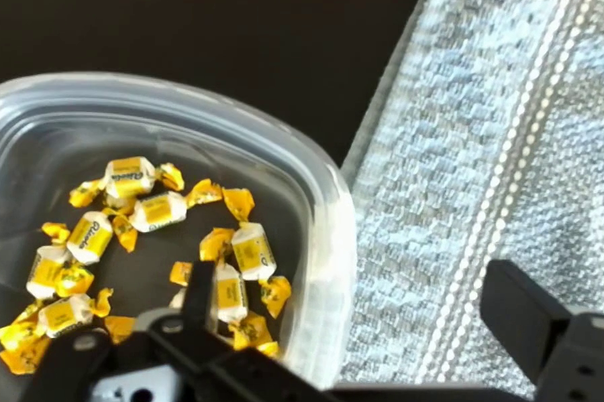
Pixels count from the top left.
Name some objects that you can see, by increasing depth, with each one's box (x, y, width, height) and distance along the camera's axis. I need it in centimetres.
yellow wrapped candy: [259, 276, 32, 43], 22.1 cm
yellow wrapped candy: [37, 289, 75, 49], 22.2 cm
yellow wrapped candy: [199, 228, 36, 34], 22.4 cm
yellow wrapped candy: [113, 179, 109, 73], 22.4 cm
yellow wrapped candy: [69, 157, 115, 51], 22.5 cm

